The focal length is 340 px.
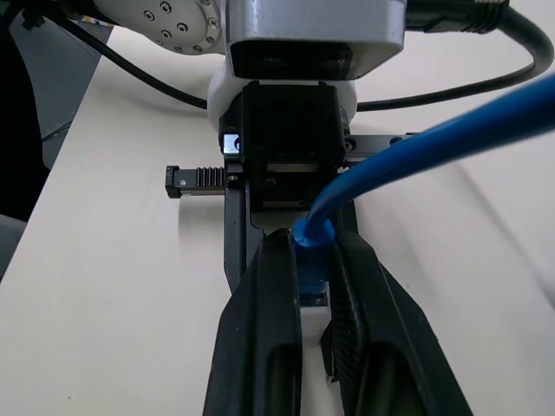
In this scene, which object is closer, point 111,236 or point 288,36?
point 288,36

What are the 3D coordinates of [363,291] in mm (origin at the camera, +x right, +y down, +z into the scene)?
(18, 16, 67)

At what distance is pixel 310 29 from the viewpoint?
0.073m

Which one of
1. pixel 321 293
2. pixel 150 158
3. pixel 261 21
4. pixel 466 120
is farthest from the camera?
pixel 150 158

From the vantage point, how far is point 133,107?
23.0cm

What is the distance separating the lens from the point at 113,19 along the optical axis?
193mm

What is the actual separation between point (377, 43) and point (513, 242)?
0.183 m

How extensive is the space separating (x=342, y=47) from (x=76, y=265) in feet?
0.537

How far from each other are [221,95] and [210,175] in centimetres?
4.3

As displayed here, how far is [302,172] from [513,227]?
161mm

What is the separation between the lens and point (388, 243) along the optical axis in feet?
0.635

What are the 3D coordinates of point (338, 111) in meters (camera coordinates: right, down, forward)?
(0.024, -0.035, 0.124)

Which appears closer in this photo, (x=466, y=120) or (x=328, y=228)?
(x=466, y=120)

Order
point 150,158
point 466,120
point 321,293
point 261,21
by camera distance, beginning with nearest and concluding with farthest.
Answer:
1. point 466,120
2. point 261,21
3. point 321,293
4. point 150,158

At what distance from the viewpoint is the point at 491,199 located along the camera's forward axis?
21.6cm

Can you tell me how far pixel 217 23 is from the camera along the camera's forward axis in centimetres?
17.7

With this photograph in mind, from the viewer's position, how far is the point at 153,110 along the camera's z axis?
9.04 inches

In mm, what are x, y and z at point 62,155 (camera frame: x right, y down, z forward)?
(-131, -33, 211)

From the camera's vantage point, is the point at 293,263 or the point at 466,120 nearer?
the point at 466,120

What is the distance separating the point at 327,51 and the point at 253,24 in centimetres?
1.9

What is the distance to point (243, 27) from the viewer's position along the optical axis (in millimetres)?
74

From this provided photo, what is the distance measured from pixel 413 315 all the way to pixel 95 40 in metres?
0.230

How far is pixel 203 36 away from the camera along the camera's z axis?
0.187m
